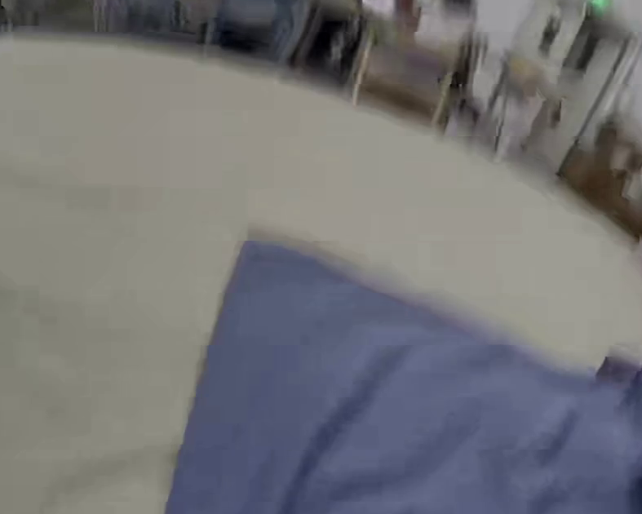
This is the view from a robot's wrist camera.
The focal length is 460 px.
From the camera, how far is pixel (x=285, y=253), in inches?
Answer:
Roughly 19.2 inches.
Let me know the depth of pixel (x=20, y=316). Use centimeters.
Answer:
Estimated at 28.8 centimeters.
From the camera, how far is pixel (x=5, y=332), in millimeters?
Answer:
About 272 millimeters.
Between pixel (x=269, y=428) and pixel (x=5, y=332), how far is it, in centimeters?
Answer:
20.1 centimeters
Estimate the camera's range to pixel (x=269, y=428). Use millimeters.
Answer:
That's 291 millimeters.
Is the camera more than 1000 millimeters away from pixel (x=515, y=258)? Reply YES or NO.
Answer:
NO
